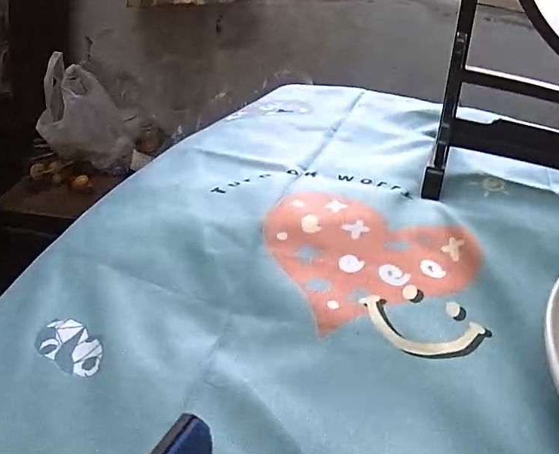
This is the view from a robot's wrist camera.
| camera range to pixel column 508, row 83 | 39.4 cm. |
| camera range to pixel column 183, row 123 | 129.0 cm. |
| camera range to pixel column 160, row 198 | 36.9 cm. |
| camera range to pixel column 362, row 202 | 37.2 cm. |
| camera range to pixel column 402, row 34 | 99.2 cm. |
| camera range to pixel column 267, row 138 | 48.5 cm. |
